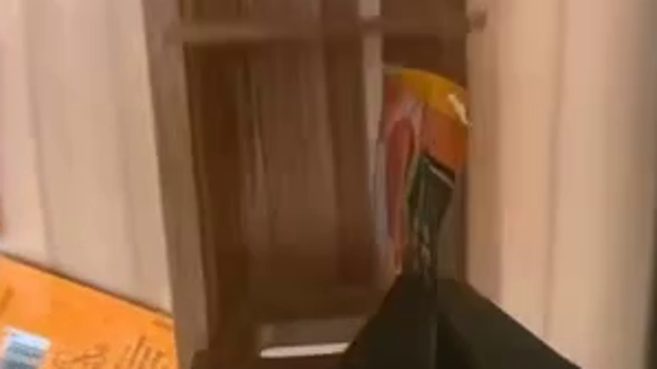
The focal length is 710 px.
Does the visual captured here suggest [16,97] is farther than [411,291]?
Yes

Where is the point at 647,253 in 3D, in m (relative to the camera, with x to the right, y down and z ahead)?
(0.100, 0.022, 0.219)

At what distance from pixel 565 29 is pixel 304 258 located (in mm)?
101

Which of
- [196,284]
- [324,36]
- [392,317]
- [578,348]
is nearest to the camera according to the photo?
[392,317]

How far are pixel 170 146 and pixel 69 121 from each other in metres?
0.059

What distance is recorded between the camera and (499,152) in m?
0.211

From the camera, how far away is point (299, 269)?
208 millimetres

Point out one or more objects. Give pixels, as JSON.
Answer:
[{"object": "sachet", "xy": [420, 165]}]

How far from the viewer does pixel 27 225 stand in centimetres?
21.0

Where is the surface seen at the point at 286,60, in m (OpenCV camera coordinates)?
(-0.011, -0.034, 0.194)

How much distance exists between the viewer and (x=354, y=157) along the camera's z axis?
0.204m

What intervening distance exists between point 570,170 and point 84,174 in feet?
0.471

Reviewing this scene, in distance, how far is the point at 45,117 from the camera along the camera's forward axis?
0.670ft

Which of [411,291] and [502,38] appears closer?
[411,291]

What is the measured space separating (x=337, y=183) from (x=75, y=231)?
0.255 feet

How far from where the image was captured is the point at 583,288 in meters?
0.221

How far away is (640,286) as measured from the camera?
0.221 meters

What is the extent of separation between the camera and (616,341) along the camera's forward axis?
0.737 feet
